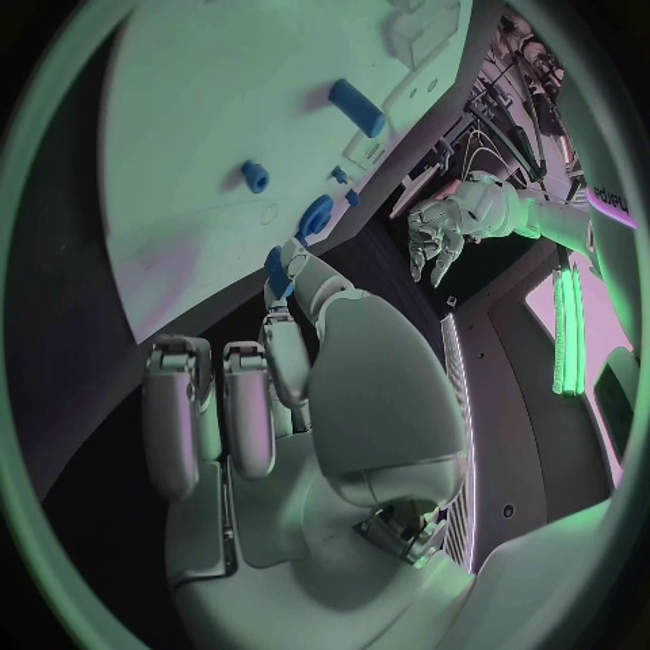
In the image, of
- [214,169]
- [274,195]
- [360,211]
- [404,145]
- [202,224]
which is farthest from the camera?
[360,211]

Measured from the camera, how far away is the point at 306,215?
0.229 meters

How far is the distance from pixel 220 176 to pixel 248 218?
0.231 ft

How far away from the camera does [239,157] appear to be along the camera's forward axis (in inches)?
3.09

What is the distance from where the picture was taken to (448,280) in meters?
2.321

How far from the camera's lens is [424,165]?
4.068ft

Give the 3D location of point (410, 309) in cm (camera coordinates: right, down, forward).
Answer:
(100.4, -13.4, 187.1)

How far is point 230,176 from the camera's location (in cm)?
8.4

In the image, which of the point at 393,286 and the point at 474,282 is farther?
the point at 474,282

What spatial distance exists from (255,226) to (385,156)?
260 mm

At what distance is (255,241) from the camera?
0.612 ft

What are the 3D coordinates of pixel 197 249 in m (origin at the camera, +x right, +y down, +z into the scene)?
(-0.096, -0.047, 0.120)

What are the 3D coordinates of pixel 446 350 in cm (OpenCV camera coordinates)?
(165.1, 26.7, 205.0)

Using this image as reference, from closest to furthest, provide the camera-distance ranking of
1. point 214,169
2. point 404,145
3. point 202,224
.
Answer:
point 214,169, point 202,224, point 404,145

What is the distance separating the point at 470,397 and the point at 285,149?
2.004 m

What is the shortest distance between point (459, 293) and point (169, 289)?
3148 millimetres

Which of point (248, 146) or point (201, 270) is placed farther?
point (201, 270)

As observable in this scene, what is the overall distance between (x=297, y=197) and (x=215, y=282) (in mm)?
116

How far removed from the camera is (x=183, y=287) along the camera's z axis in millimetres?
135

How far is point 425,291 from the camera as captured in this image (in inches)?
97.89

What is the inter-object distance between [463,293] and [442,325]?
53.7cm

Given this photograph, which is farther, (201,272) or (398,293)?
(398,293)

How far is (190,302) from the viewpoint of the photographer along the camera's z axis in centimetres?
16.0
